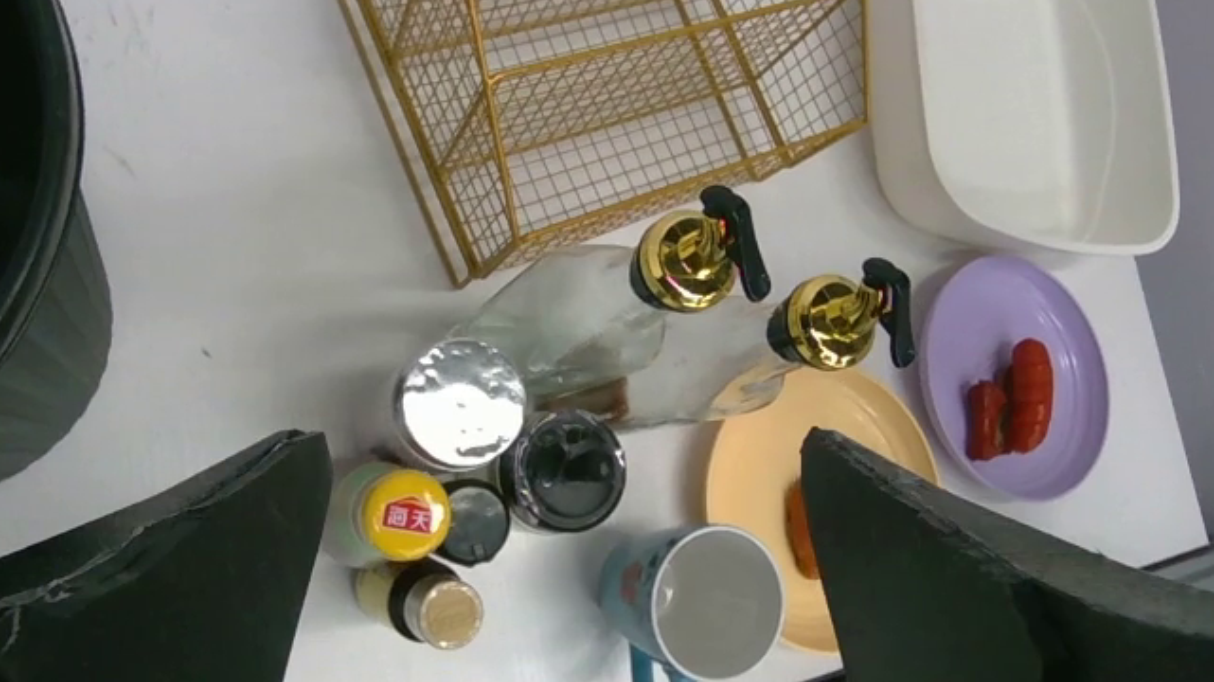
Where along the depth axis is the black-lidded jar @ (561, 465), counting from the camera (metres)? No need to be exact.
0.41

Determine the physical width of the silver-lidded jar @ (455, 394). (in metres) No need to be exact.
0.06

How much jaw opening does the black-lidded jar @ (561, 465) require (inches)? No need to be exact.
3

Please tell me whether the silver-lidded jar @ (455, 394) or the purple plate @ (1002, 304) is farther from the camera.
purple plate

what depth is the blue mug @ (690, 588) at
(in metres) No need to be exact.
0.44

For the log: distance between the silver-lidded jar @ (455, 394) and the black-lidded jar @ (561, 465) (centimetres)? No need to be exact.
8

